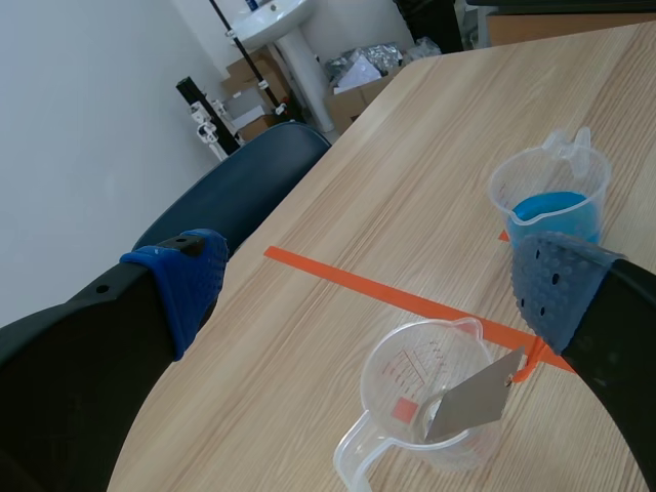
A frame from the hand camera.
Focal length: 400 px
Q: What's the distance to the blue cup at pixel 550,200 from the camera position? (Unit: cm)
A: 39.6
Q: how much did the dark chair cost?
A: can't tell from the photo
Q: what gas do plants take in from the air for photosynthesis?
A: carbon dioxide
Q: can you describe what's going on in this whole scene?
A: a gripper with blue pads on its fingers is over a light wood-grain table with two clear plastic cups, one holding blue liquid and the other with a flat grey piece in it. orange tape runs across the tabletop. behind it there's a dark chair, a white sink and some cardboard boxes.
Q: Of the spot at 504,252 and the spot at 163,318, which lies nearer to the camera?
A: spot at 163,318
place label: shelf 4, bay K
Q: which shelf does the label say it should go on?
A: shelf 4
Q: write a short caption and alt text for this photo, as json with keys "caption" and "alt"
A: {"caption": "gripper at work over a wooden table", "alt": "a gripper with blue-padded fingers above a wood-grain table with clear plastic measuring cups and orange tape"}
